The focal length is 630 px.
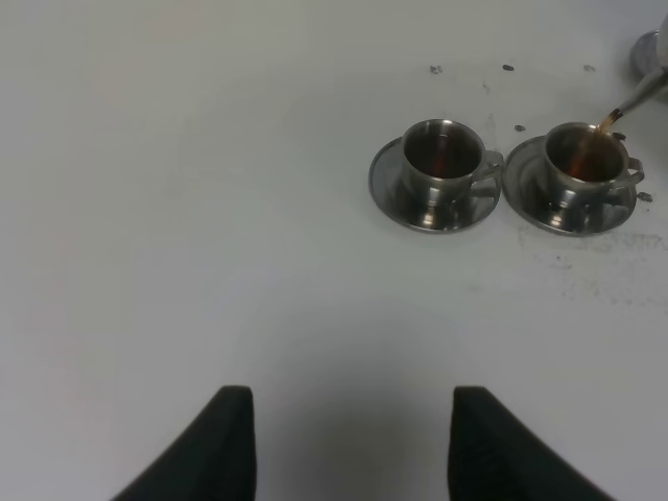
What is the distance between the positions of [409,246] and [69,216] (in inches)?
8.95

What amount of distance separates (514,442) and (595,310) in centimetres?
32.5

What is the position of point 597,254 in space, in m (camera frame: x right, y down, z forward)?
(0.170, 0.000, 0.421)

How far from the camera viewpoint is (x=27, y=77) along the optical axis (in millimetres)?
505

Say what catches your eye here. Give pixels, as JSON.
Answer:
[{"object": "spout", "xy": [653, 84]}]

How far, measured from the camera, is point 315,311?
389 mm

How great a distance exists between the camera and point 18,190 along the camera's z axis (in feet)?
1.433

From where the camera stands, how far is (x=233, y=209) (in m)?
0.433

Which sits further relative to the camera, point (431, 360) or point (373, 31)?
point (373, 31)

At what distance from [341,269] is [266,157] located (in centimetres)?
11.2

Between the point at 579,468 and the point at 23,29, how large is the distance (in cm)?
53.8

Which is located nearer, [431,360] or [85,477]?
[85,477]

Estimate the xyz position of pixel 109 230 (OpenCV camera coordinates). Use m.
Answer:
(-0.152, -0.016, 0.419)

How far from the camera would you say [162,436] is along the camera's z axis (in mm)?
341

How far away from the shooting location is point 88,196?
435 millimetres

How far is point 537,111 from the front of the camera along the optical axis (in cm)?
50.1

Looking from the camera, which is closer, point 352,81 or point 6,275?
point 6,275

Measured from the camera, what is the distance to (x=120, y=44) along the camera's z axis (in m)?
0.532
